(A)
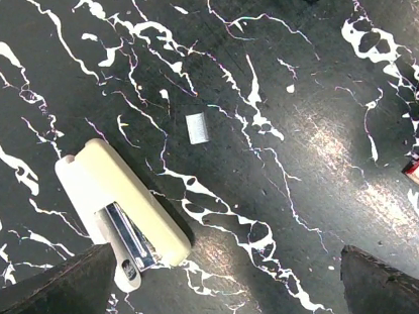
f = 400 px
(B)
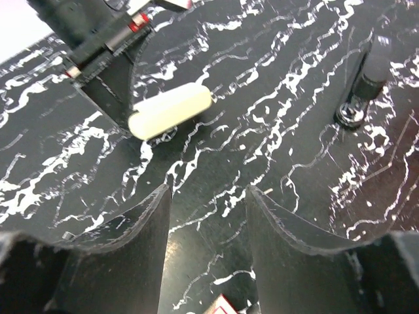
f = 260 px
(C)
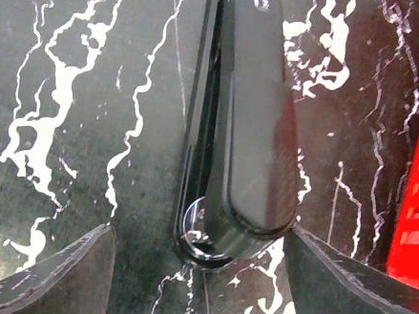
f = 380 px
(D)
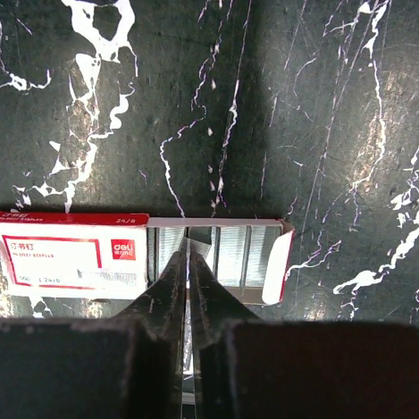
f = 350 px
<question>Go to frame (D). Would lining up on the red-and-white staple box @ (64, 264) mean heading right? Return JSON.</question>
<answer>{"estimate": false}</answer>
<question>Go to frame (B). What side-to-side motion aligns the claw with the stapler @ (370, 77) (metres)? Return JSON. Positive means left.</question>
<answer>{"left_m": -0.174}</answer>
